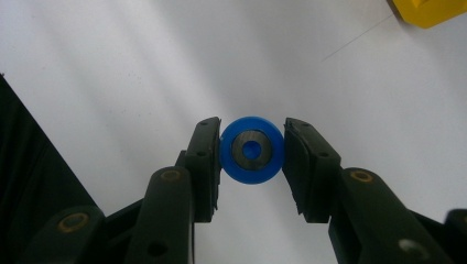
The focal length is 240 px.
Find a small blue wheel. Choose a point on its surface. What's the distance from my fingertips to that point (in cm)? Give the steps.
Where the fingertips would meet: pixel (251, 150), depth ≈ 11.2 cm
Small blue wheel: pixel (264, 165), depth ≈ 8.9 cm
Ahead = object depth - fingertip depth = 8.9 - 11.2 = -2.3 cm
Right of the fingertips ≈ 0.3 cm
Down from the fingertips ≈ 0.4 cm
Straight-line distance = √(ahead² + right² + down²) = √((-2.3)² + 0.3² + 0.4²) = 2.4 cm
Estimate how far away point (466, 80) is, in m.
0.19
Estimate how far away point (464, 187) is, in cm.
19.5
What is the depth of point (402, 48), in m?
0.18
